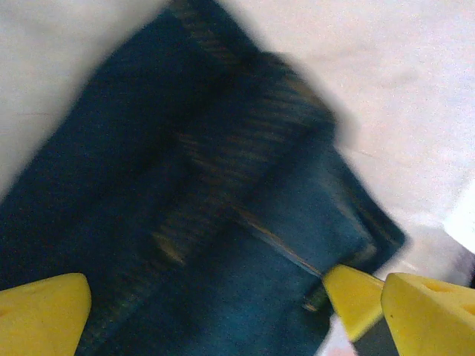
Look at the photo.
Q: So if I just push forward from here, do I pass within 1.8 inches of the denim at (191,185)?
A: yep
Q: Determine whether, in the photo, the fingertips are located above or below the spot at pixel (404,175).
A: In the photo, the fingertips are below the spot at pixel (404,175).
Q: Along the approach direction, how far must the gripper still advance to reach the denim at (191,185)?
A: That'd be 3.4 centimeters.
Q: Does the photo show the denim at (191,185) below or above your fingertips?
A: In the photo, the denim at (191,185) is above the fingertips.
